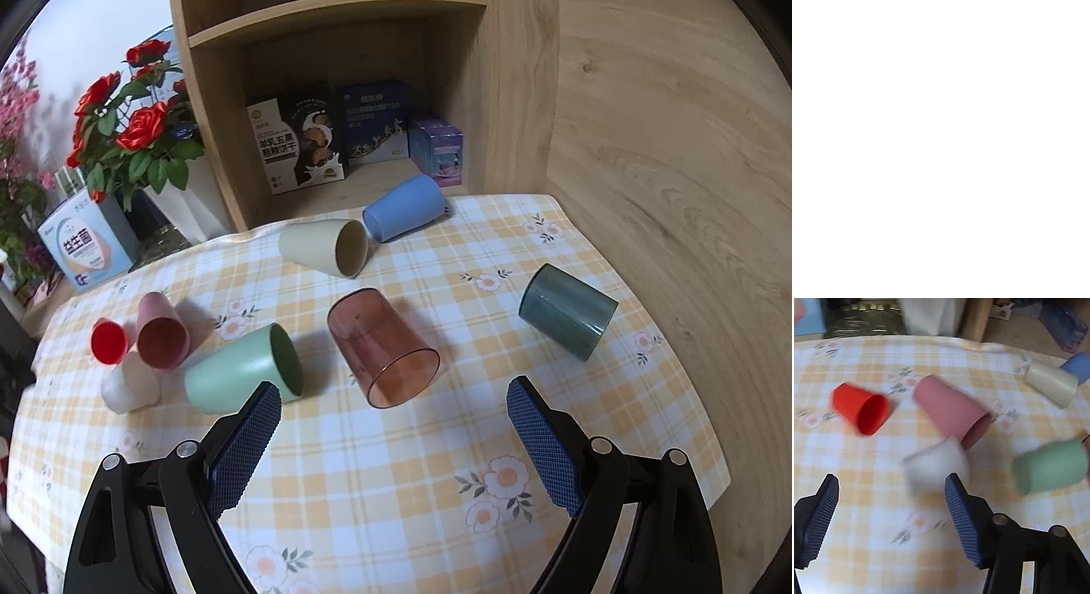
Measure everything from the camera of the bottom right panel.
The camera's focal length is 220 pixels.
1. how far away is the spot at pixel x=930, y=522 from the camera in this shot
Around 25.8 cm.
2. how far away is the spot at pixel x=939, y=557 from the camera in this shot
Around 24.0 cm.
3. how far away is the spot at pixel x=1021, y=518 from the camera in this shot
Around 28.3 cm.
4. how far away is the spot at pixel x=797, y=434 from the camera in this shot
Around 27.0 cm.
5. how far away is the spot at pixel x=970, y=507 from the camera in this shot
Around 8.9 cm.
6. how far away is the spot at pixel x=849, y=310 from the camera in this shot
Around 48.5 cm.
